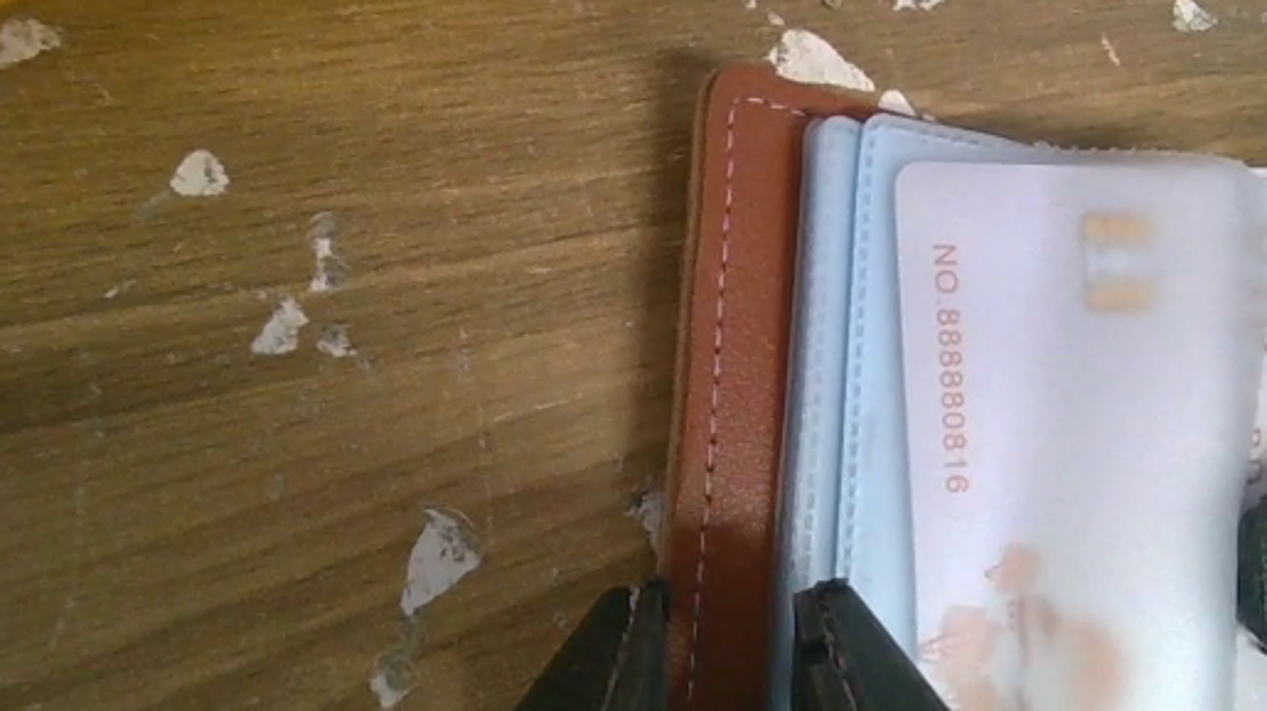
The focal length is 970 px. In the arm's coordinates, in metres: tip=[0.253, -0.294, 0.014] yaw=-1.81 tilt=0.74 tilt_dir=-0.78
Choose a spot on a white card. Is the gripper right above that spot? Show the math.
White card: at (1083, 301)
Going straight down, the gripper lands at: (729, 651)
Error right in the picture ~ 0.041 m
Error up in the picture ~ 0.037 m
Picture right, in the arm's axes = (cos(yaw), sin(yaw)) = (cos(-1.81), sin(-1.81)) = (-0.237, -0.972)
Picture up, in the arm's axes = (-sin(yaw), cos(yaw)) = (0.972, -0.237)
Move = error right * picture right + error up * picture up = 0.041 * (-0.237, -0.972) + 0.037 * (0.972, -0.237) = (0.026, -0.049) m
Target = tip + move = (0.253, -0.294) + (0.026, -0.049) = (0.279, -0.343) m
Length of the move = sqrt(0.026**2 + (-0.049)**2) = 0.055 m
Lined up (within 0.02 m)? 0.055 >= 0.02, so no
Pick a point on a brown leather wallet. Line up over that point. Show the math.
Brown leather wallet: at (739, 264)
Going straight down, the gripper lands at: (729, 651)
Error right in the picture ~ 0.003 m
Error up in the picture ~ 0.040 m
Picture right, in the arm's axes = (cos(yaw), sin(yaw)) = (cos(-1.81), sin(-1.81)) = (-0.237, -0.972)
Picture up, in the arm's axes = (-sin(yaw), cos(yaw)) = (0.972, -0.237)
Move = error right * picture right + error up * picture up = 0.003 * (-0.237, -0.972) + 0.040 * (0.972, -0.237) = (0.038, -0.012) m
Target = tip + move = (0.253, -0.294) + (0.038, -0.012) = (0.291, -0.306) m
Length of the move = sqrt(0.038**2 + (-0.012)**2) = 0.040 m
Lined up before moving (within 0.02 m)? 0.040 >= 0.02, so no
